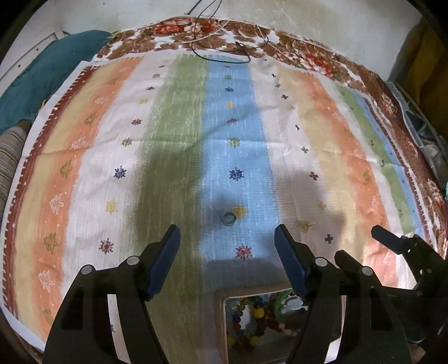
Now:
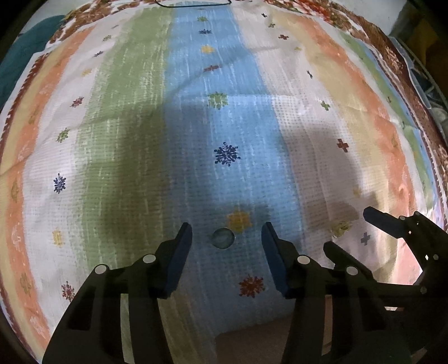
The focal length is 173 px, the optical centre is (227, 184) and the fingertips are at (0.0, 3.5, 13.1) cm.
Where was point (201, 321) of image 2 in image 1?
[207, 272]
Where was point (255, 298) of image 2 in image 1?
[245, 261]
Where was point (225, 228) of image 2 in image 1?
[231, 213]
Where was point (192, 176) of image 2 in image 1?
[215, 183]
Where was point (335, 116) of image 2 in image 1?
[310, 156]
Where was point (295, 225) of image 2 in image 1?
[273, 219]
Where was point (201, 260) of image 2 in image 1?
[214, 231]
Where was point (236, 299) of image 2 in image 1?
[233, 260]
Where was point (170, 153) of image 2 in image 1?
[204, 168]
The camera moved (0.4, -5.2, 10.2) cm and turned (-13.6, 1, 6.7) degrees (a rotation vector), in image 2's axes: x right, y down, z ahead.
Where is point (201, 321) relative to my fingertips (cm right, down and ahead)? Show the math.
Match in image 1: (207, 272)
Lens distortion: too large to triangulate
Estimated depth ≈ 11.1 cm
Right of the camera ≈ -2.2 cm
Down from the camera ≈ 11.5 cm
Offset = (right, down, depth) - fingertips = (-2.2, 11.5, 11.1) - (0.0, 3.5, 13.1) = (-2.2, 8.0, -2.0) cm
Is that point where the fingertips would close? no
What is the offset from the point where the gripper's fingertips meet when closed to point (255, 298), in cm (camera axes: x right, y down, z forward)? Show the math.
Match in image 1: (245, 261)
Lens distortion: too large to triangulate
Estimated depth ≈ 12.3 cm
Right of the camera ≈ 2.4 cm
Down from the camera ≈ 9.7 cm
Offset = (right, down, depth) - fingertips = (2.4, 9.7, 12.3) - (0.0, 3.5, 13.1) = (2.4, 6.2, -0.8) cm
Is that point where the fingertips would close? no
